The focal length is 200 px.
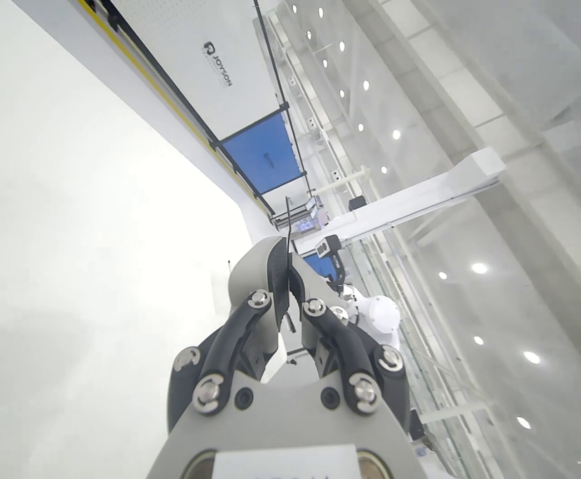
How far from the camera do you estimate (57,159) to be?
219 mm

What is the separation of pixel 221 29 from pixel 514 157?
3277 mm

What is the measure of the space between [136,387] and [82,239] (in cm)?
17.0

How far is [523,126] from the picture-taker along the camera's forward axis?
7.550 ft

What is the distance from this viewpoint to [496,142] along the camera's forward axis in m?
2.431

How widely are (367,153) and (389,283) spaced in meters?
3.035

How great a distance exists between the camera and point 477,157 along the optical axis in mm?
2382

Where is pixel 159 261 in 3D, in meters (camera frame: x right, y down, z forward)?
(-0.192, 0.027, 0.310)

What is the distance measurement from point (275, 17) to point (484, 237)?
594.9cm

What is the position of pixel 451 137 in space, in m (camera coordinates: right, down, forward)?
(2.485, -1.574, 2.991)

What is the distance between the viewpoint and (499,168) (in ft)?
7.550

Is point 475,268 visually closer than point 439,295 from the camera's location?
Yes

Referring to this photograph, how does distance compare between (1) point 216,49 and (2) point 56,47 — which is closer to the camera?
(2) point 56,47

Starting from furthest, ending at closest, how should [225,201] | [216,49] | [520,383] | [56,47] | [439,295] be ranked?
[439,295] → [520,383] → [216,49] → [225,201] → [56,47]

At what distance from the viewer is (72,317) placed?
188 millimetres

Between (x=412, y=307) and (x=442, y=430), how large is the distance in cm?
246.4

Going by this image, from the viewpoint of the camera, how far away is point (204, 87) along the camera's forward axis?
1512mm

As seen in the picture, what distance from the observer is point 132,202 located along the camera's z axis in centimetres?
29.8

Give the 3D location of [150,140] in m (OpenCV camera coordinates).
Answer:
(-0.254, -0.196, 0.383)

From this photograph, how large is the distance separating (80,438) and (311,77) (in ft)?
20.148

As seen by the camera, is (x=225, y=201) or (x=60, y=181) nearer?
(x=60, y=181)

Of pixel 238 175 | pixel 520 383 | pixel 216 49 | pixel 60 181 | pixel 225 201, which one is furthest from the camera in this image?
pixel 520 383

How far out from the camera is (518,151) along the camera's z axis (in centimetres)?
234.2
